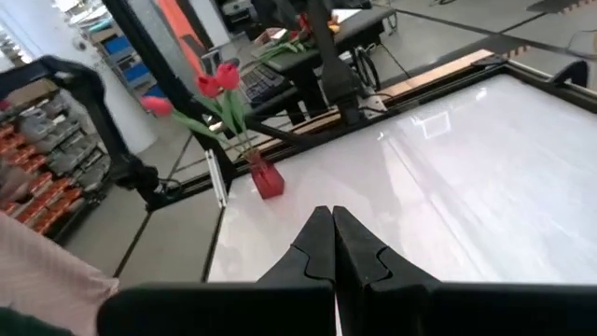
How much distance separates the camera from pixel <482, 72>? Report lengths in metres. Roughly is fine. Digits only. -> 0.7
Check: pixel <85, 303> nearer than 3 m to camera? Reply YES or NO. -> YES
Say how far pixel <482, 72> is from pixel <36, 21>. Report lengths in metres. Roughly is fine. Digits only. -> 4.8
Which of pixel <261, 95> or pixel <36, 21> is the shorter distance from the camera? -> pixel <261, 95>
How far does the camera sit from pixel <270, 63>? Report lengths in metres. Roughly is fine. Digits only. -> 1.2
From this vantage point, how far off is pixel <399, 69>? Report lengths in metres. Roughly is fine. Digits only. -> 3.4
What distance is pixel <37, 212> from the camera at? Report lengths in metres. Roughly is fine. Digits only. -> 3.2
